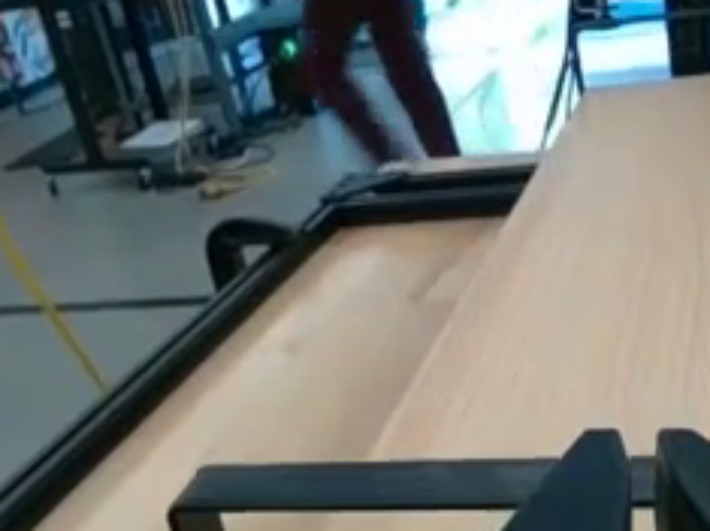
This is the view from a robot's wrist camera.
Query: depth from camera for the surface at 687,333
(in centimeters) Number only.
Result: 23.1
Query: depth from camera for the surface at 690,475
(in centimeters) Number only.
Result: 8.7
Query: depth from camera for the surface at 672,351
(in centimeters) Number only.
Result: 22.4
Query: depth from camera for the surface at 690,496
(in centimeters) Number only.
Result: 8.3
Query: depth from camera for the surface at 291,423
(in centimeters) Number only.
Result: 55.0
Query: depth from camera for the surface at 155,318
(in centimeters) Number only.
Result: 318.2
